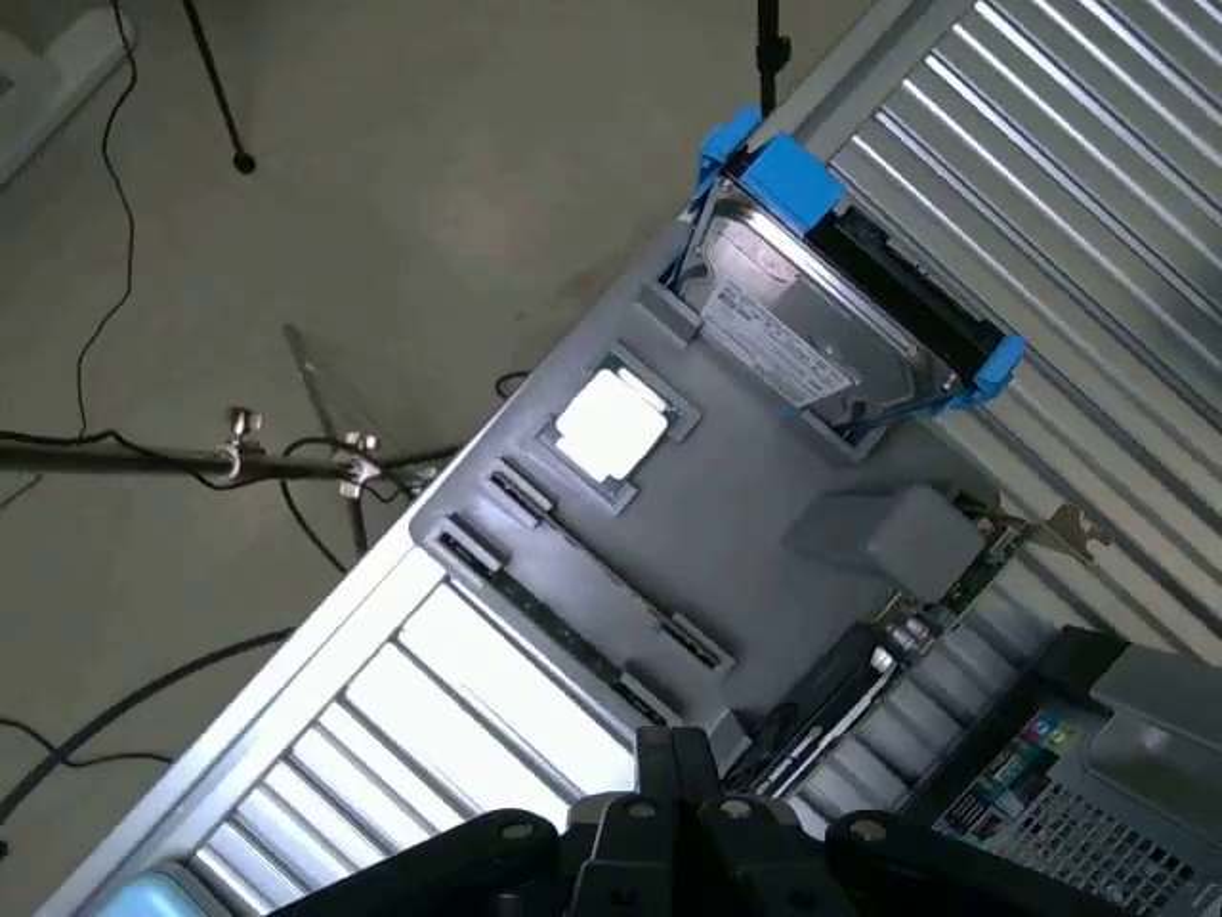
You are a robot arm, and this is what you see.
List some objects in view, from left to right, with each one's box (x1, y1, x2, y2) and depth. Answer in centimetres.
black tripod: [0, 325, 456, 558], 54.6 cm
black tripod: [181, 0, 256, 174], 123.2 cm
silver hard drive: [678, 180, 964, 432], 26.6 cm
light blue plastic object: [693, 107, 762, 201], 21.5 cm
light blue plastic object: [739, 134, 844, 237], 22.0 cm
black tripod: [756, 0, 790, 117], 79.2 cm
light blue plastic object: [936, 334, 1025, 415], 21.3 cm

